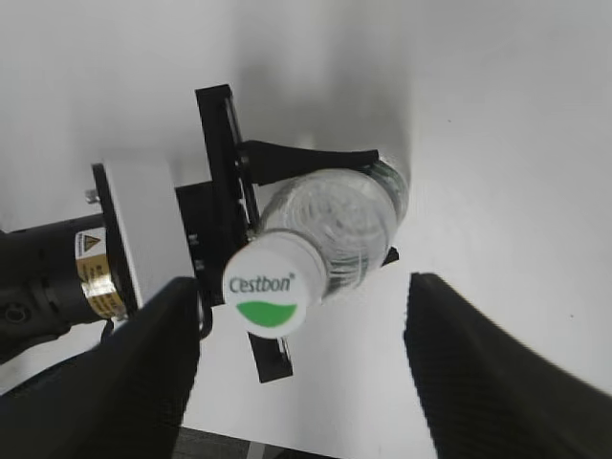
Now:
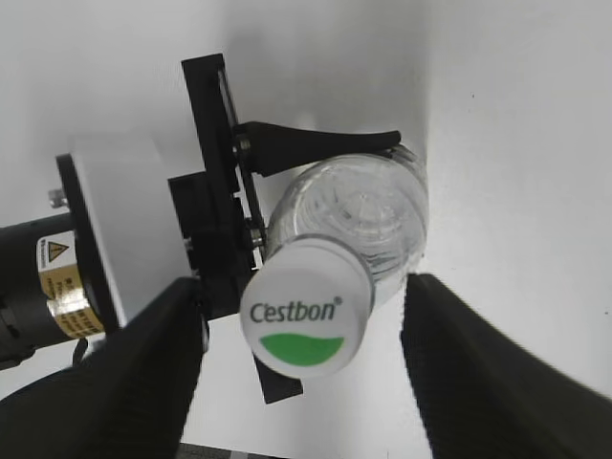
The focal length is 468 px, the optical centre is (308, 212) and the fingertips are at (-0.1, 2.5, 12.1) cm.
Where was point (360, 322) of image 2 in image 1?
[310, 294]
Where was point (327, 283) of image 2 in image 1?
[284, 263]
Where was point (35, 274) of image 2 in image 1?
[73, 261]
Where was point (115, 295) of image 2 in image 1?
[135, 281]
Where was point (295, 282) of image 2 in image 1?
[262, 262]
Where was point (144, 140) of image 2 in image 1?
[157, 154]
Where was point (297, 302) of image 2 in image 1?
[263, 277]
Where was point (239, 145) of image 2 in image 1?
[240, 160]
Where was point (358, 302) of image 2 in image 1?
[309, 278]
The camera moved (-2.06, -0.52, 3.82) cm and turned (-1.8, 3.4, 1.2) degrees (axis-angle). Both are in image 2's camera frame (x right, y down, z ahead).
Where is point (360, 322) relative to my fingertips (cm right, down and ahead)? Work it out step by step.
Match in image 1: (310, 294)
Lens distortion: small
Corrected for the turn = (310, 294) rotated by (1.8, -3.4, -1.2) degrees = (284, 279)
Shift in x = 284 − 360 = -76 px
Pixels from centre = 284 − 308 = -24 px
Depth = (focal length × move right − pixels from centre × move ahead) ÷ shift = (468 × (-2.06) − (-24) × 3.82) ÷ (-76) = (-964.08 − (-91.68)) ÷ (-76) = -872.4 ÷ (-76) = 11.5 cm
Right of the camera = (x − centre x) × depth ÷ focal length = (360 − 308) × 11.5 ÷ 468 = 1.3 cm
Down from the camera = (y − centre y) × depth ÷ focal length = (322 − 212) × 11.5 ÷ 468 = 2.7 cm
From the fingertips = (right, down, depth) − fingertips = (1.3, 2.7, 11.5) − (-0.1, 2.5, 12.1) = (1.4, 0.2, -0.6) cm
Is that point where the fingertips would close? yes
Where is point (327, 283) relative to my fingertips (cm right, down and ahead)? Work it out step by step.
Match in image 1: (284, 263)
Lens distortion: small
Corrected for the turn = (284, 263) rotated by (1.8, -3.4, -1.2) degrees = (257, 249)
Shift in x = 257 − 327 = -70 px
Pixels from centre = 257 − 308 = -51 px
Depth = (focal length × move right − pixels from centre × move ahead) ÷ shift = (468 × (-2.06) − (-51) × 3.82) ÷ (-70) = (-964.08 − (-194.82)) ÷ (-70) = -769.26 ÷ (-70) = 11.0 cm
Right of the camera = (x − centre x) × depth ÷ focal length = (327 − 308) × 11.0 ÷ 468 = 0.4 cm
Down from the camera = (y − centre y) × depth ÷ focal length = (283 − 212) × 11.0 ÷ 468 = 1.7 cm
From the fingertips = (right, down, depth) − fingertips = (0.4, 1.7, 11.0) − (-0.1, 2.5, 12.1) = (0.5, -0.8, -1.1) cm
Is that point where the fingertips would close? maybe
